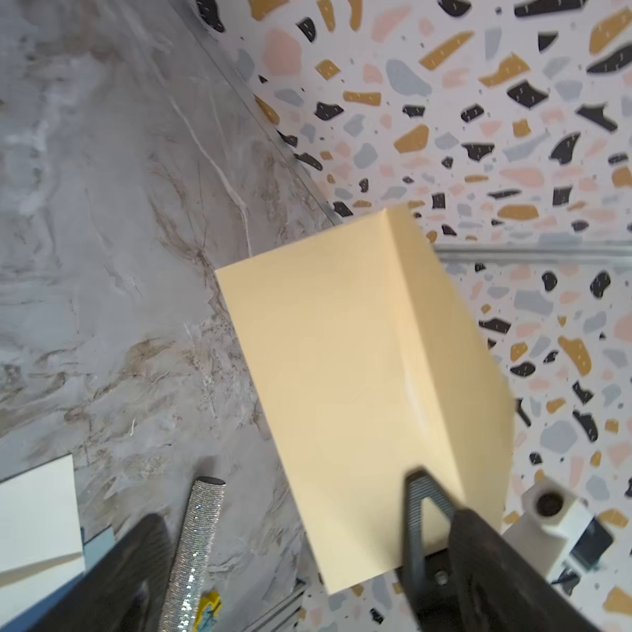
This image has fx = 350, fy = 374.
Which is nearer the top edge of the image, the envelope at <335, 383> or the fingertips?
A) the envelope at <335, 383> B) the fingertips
A) the envelope at <335, 383>
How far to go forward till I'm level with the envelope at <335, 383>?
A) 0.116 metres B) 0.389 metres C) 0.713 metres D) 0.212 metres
A) 0.116 metres
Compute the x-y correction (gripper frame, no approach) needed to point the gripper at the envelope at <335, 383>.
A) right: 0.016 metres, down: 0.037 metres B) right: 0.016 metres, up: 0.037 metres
A) right: 0.016 metres, down: 0.037 metres
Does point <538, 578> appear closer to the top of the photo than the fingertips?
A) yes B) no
B) no
